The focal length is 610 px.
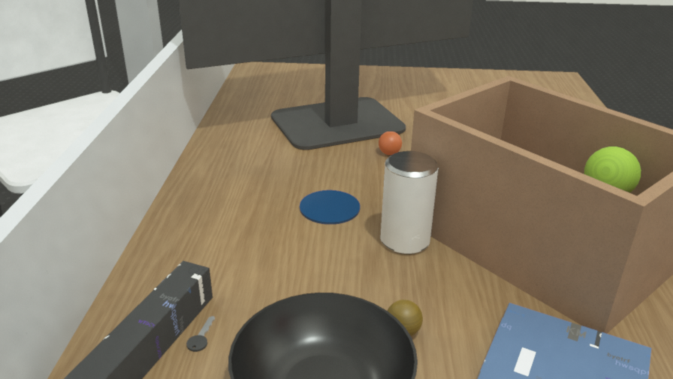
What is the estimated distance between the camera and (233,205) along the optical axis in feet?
2.95

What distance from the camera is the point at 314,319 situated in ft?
2.17

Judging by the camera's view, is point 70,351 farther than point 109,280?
No

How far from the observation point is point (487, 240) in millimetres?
760

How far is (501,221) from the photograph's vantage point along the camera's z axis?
2.402 feet

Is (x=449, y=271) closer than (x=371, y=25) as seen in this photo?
Yes

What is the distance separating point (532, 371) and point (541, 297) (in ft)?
0.43

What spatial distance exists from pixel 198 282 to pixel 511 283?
374 millimetres

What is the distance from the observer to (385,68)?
142.4 cm

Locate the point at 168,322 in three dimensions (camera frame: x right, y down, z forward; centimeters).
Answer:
(-17.5, 13.9, 64.0)

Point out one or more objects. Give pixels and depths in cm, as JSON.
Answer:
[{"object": "key", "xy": [200, 338], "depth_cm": 66.0}, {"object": "monitor", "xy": [315, 34], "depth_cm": 104.5}, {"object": "ball", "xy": [407, 315], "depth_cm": 64.9}, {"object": "coaster", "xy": [330, 207], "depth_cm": 89.1}]

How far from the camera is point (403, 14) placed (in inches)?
43.00

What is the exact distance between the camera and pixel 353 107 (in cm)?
111.2

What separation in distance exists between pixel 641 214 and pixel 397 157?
11.40 inches

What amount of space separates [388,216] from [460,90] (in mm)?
613

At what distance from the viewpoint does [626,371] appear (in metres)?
0.61

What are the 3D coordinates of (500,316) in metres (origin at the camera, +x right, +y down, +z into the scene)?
(0.188, 0.145, 0.702)

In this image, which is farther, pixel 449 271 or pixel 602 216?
pixel 449 271
